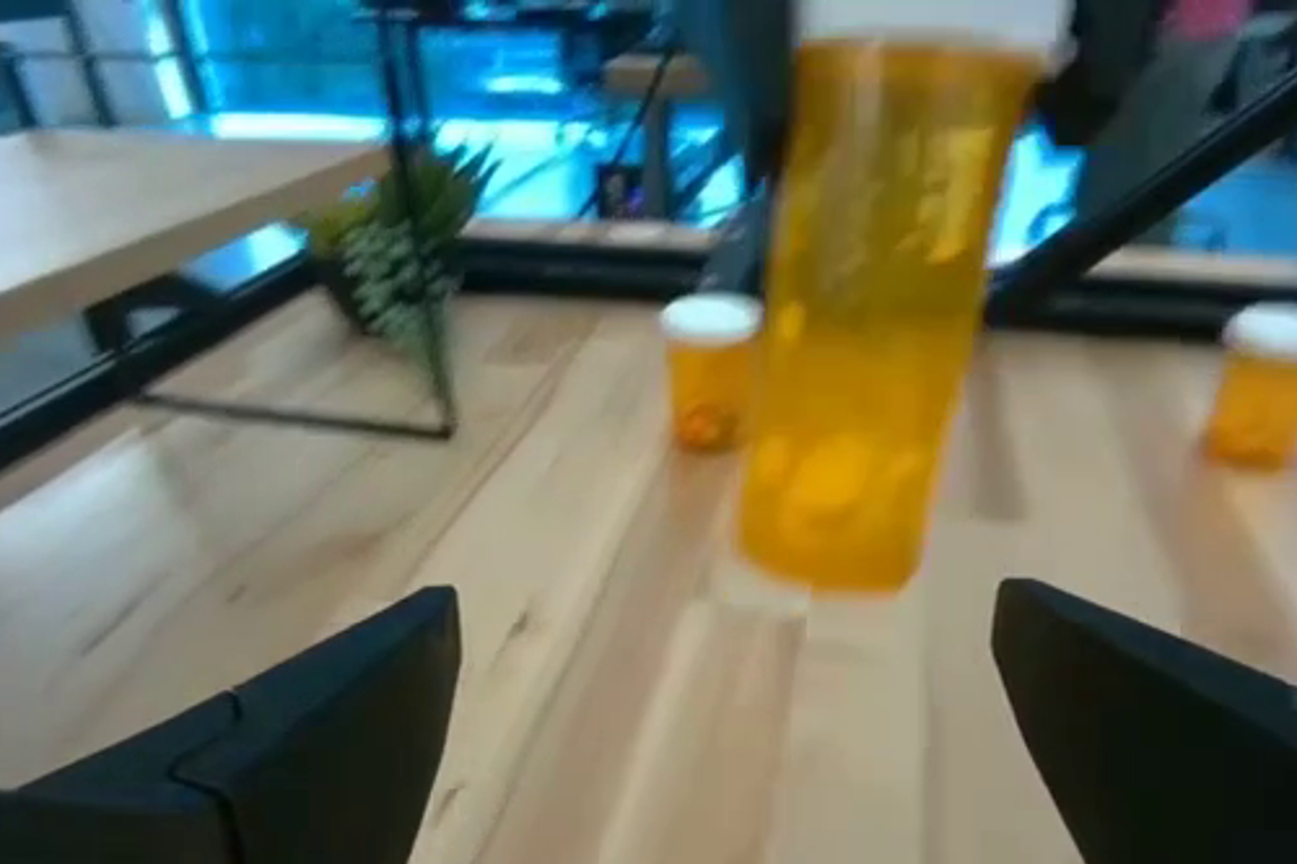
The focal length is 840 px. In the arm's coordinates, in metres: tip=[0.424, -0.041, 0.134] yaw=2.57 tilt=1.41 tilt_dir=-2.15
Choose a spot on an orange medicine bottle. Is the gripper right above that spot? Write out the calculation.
Orange medicine bottle: pixel (875, 286)
Where the gripper would land: (726, 620)
Error right in the picture ~ 0.012 m
Error up in the picture ~ -0.003 m
Picture right, in the arm's axes = (cos(yaw), sin(yaw)) = (cos(2.57), sin(2.57)) = (-0.841, 0.541)
Picture up, in the arm's axes = (-sin(yaw), cos(yaw)) = (-0.541, -0.841)
Move = error right * picture right + error up * picture up = 0.012 * (-0.841, 0.541) + (-0.003) * (-0.541, -0.841) = (-0.008, 0.009) m
New position = tip + move = (0.424, -0.041) + (-0.008, 0.009) = (0.416, -0.032) m
Distance to move = sqrt((-0.008)**2 + 0.009**2) = 0.012 m
Lined up (within 0.02 m)? 0.012 < 0.02, so yes
